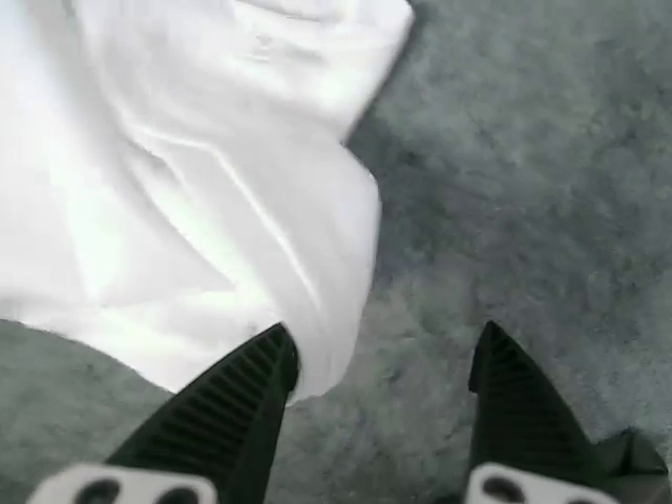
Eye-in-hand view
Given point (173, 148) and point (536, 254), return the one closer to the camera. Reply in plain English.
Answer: Point (173, 148), by the look of it.
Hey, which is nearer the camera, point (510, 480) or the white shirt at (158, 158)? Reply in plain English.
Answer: Point (510, 480), I think.
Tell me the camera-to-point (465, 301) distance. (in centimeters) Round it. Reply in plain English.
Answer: 22 centimetres, roughly.
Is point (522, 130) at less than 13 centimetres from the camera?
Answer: No.
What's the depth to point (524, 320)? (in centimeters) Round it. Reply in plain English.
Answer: I'd say 22 centimetres.
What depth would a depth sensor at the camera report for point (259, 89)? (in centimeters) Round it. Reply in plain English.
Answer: 17 centimetres.
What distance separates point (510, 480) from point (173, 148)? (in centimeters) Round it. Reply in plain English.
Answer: They're about 15 centimetres apart.
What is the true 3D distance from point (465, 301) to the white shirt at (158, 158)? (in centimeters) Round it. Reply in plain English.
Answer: Estimated: 14 centimetres.
